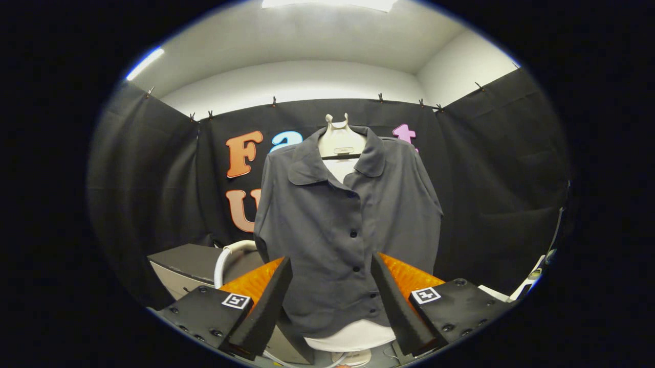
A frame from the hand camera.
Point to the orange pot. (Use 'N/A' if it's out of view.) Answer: N/A
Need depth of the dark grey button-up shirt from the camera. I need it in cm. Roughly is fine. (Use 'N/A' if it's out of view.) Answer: ~36 cm
